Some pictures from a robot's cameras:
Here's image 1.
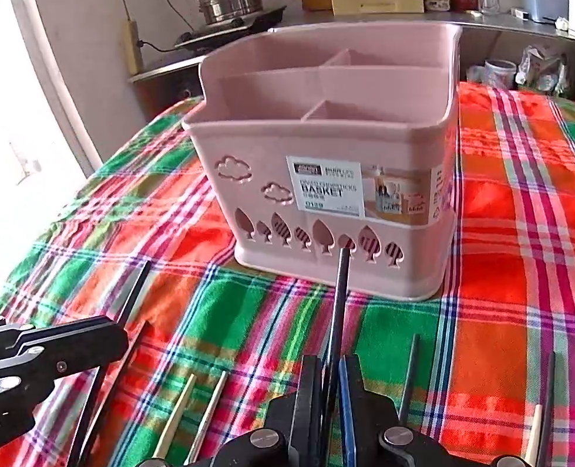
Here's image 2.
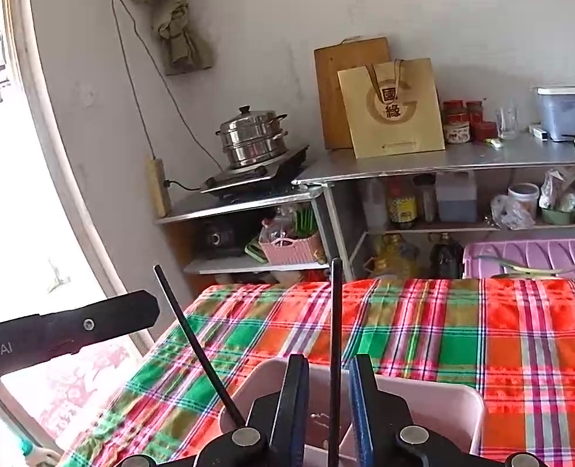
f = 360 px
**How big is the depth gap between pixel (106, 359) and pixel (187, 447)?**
144.9 centimeters

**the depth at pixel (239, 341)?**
49.3 centimeters

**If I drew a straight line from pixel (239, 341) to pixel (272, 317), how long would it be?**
6.3 centimeters

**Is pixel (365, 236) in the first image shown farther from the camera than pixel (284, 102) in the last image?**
No

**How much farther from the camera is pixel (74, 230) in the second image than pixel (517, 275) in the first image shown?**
101.9 centimeters

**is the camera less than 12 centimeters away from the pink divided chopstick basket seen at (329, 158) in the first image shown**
No

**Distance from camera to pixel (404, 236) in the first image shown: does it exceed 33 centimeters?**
No

